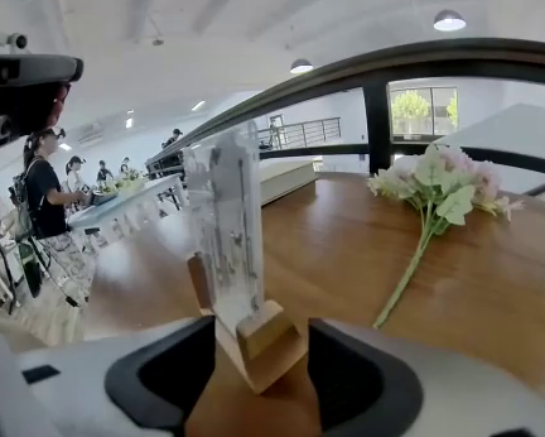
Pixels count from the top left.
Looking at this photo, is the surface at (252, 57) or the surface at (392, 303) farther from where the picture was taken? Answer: The surface at (252, 57).
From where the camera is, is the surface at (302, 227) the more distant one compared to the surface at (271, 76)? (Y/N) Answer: N.
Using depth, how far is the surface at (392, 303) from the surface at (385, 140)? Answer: 0.450 metres.
